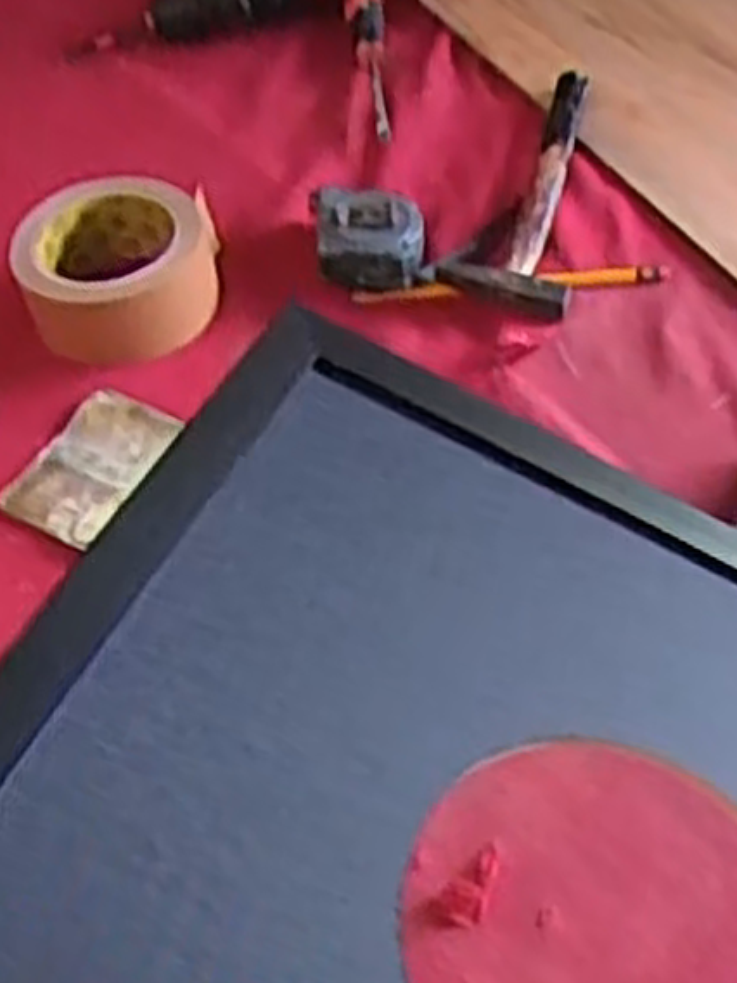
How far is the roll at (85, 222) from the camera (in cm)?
77.9
